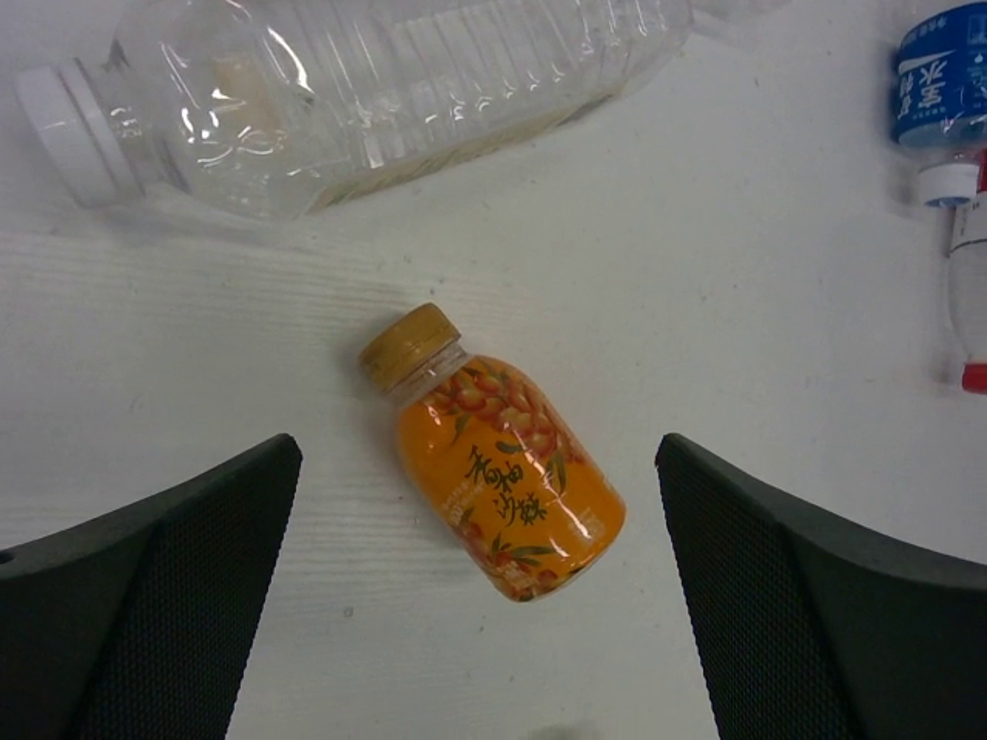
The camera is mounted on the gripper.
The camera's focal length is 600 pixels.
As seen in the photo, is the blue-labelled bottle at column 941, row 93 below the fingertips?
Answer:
No
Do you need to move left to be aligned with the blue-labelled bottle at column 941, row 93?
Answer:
No
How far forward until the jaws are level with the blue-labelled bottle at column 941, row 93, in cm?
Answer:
29.7 centimeters
